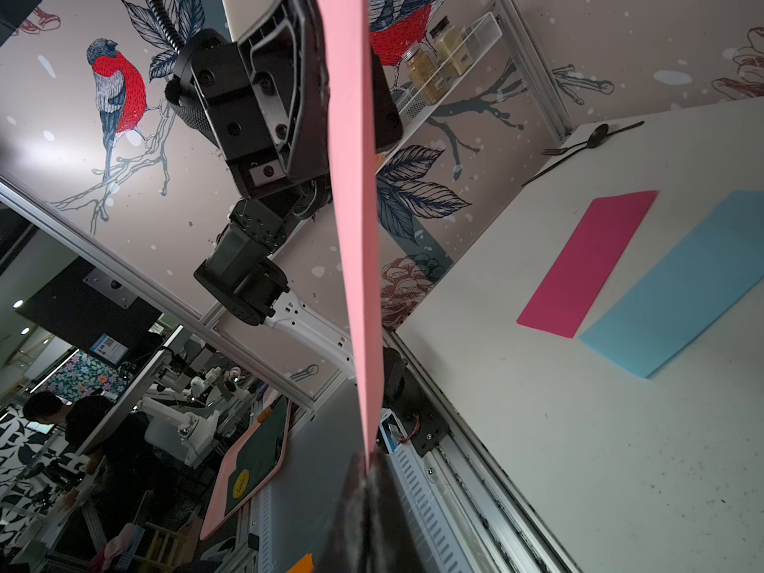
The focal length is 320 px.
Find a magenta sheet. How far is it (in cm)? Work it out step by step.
Location: (558, 307)
Endpoints: (543, 330), (624, 195)
Span in pixels = sqrt((624 - 543)^2 + (330 - 195)^2) = 157 px
Physical span: about 29.7 cm
Depth = focal length * physical span / span in pixels = 320 * 29.7 / 157 = 60.5 cm
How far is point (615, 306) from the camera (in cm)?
48.7
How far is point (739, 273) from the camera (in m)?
0.403
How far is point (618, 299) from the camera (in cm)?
49.1
